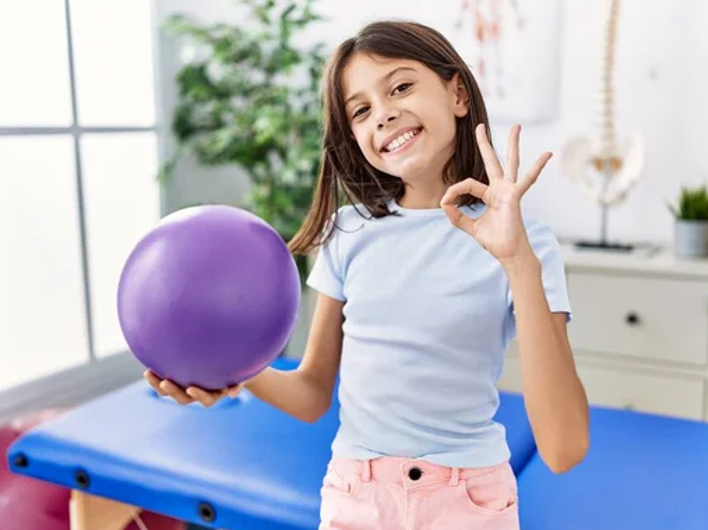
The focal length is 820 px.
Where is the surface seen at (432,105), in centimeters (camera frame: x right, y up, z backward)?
(10, 20, -104)

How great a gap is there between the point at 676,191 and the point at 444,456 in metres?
1.91

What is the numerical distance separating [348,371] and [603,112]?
1670mm

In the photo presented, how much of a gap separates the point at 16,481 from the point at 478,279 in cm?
138

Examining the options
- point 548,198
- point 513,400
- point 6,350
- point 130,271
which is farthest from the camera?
point 548,198

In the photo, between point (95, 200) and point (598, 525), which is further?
point (95, 200)

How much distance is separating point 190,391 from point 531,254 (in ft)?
1.48

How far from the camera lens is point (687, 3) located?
8.36 ft

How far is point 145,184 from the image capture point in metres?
2.92

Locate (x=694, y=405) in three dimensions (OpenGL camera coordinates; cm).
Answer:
(95, -39, -231)

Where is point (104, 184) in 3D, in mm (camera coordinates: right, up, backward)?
(-827, 266, -2705)

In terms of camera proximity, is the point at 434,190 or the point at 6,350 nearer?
the point at 434,190

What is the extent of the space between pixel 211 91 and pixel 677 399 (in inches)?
68.3

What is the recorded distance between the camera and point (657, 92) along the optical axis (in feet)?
8.63

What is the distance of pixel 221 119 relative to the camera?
287cm

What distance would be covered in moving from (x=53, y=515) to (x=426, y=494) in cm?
118

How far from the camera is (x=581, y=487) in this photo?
144cm

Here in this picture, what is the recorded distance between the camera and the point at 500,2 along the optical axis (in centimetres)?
274

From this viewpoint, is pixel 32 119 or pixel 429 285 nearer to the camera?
pixel 429 285

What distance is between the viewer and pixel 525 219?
101 cm

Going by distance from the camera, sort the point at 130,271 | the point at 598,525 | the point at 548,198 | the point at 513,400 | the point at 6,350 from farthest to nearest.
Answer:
the point at 548,198 → the point at 6,350 → the point at 513,400 → the point at 598,525 → the point at 130,271

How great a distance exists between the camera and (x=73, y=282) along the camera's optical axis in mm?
2595

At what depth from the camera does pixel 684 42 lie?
101 inches
